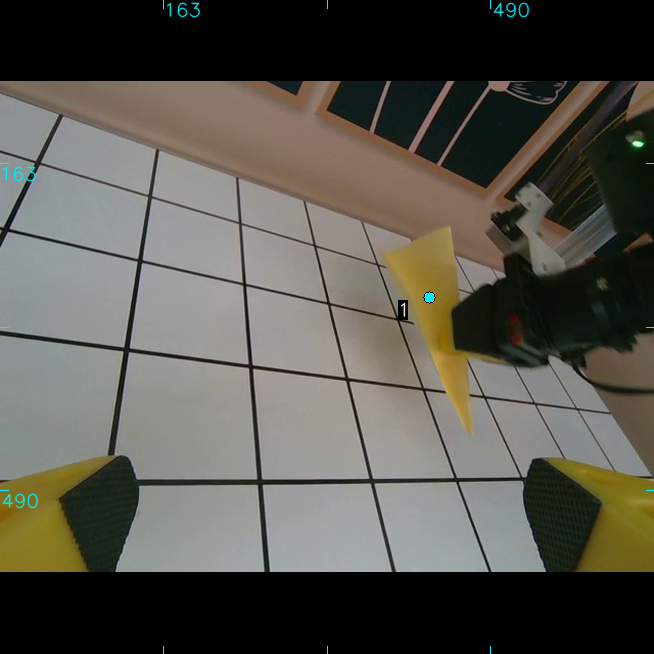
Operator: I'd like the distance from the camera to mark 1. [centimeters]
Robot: ~36.4 cm
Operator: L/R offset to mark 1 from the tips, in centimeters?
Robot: Right: 9.1 cm
